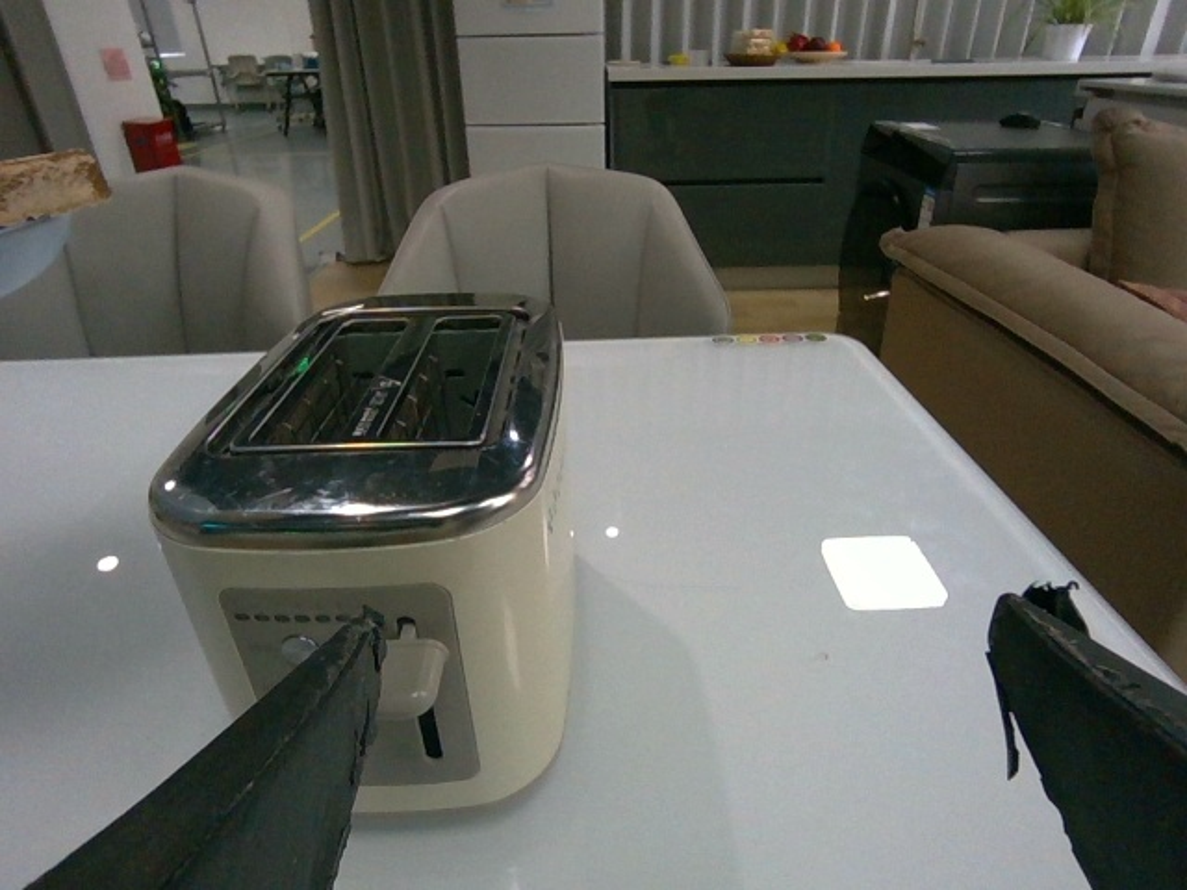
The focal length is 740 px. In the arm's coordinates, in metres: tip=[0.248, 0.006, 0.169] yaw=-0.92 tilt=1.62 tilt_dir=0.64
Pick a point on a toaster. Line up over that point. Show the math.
Toaster: at (377, 471)
Going straight down, the gripper lands: below the image
Gap right in the image: about -0.089 m
Gap up in the image: about 0.157 m
Image right, in the arm's axes = (cos(yaw), sin(yaw)) = (cos(-0.92), sin(-0.92)) = (0.606, -0.796)
Image up, in the arm's axes = (-sin(yaw), cos(yaw)) = (0.796, 0.606)
Move = gap right * image right + gap up * image up = -0.089 * (0.606, -0.796) + 0.157 * (0.796, 0.606) = (0.071, 0.166) m
Goal = tip + move = (0.248, 0.006) + (0.071, 0.166) = (0.319, 0.172) m
Length of the move = sqrt(0.071^2 + 0.166^2) = 0.181 m
Lined up already (within 0.02 m)? 0.181 >= 0.02, so no
